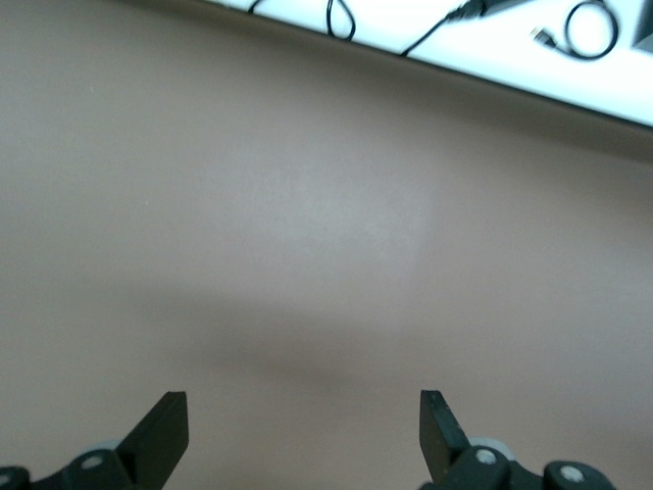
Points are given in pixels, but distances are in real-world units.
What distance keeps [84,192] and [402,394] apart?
1.679 feet

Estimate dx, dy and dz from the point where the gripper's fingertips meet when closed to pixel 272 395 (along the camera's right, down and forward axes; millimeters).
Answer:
(-68, 139, 378)

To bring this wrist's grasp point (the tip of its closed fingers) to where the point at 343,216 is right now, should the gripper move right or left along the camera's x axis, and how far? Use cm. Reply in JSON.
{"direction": "right", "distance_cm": 2.9}

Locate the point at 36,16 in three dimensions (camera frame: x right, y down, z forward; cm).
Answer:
(-38.0, -30.1, 51.0)

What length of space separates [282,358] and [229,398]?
0.09m

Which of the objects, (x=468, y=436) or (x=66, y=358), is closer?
(x=66, y=358)

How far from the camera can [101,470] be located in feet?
0.33

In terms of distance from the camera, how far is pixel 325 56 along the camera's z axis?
0.54m

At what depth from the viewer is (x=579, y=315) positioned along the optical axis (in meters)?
0.57

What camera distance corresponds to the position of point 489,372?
56.1 cm

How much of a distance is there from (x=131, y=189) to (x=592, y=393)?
712 millimetres

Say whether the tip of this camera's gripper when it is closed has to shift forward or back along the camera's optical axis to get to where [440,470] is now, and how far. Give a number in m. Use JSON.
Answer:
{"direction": "back", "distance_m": 0.044}

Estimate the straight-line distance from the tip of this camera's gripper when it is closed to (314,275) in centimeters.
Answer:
38.1

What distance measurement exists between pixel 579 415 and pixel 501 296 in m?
0.21

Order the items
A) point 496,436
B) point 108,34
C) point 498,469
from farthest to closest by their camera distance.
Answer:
point 496,436 > point 108,34 > point 498,469

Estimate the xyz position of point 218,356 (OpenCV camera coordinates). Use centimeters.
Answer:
(-15.1, 14.6, 53.7)

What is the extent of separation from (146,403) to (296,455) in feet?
0.71

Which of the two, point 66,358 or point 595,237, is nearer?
point 66,358

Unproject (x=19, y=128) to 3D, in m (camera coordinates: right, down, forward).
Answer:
(-0.404, -0.158, 0.512)

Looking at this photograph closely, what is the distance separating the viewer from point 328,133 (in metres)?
0.54

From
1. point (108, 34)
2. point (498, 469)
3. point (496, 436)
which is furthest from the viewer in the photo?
point (496, 436)

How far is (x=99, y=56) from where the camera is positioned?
516 millimetres

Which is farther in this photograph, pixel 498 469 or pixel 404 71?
pixel 404 71

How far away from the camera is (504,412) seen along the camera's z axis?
563 millimetres

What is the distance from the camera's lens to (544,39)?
0.51 meters

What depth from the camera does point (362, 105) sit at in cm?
54.1

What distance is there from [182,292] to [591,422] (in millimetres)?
614
